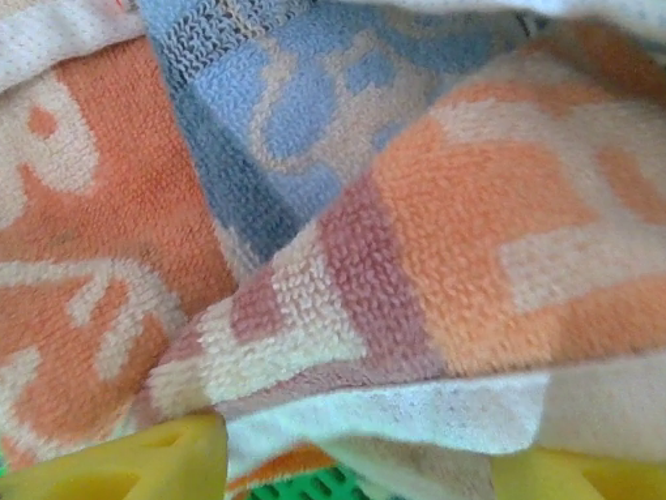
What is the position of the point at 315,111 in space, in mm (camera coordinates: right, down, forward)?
(-3, -27, 100)

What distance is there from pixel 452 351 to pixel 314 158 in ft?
0.153

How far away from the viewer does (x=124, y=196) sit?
0.371 ft

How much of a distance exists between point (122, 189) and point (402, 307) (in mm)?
71

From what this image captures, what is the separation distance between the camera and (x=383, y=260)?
3.01 inches

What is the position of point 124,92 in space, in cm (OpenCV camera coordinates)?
(-4.6, -3.5, 11.4)

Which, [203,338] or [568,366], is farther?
[203,338]

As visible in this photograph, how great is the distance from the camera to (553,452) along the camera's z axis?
0.237 feet

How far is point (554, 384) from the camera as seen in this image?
6.8cm

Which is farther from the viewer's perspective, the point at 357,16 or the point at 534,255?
the point at 357,16

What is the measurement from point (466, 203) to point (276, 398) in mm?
44

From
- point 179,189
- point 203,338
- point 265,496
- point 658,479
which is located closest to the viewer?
point 658,479

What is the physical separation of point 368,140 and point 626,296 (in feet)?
0.174

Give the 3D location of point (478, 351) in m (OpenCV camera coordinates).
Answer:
(0.020, 0.014, 0.071)

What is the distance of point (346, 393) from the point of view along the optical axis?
0.081m

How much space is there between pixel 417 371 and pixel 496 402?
0.039 ft

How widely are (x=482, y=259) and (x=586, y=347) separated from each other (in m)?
0.018

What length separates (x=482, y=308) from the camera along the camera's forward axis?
0.072 m

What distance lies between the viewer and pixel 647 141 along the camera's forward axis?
81 mm

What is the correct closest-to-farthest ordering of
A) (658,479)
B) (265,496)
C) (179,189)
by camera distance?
1. (658,479)
2. (179,189)
3. (265,496)

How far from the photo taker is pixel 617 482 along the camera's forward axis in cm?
6.9

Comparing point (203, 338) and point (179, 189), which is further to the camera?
point (179, 189)

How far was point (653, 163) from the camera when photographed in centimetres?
7.9
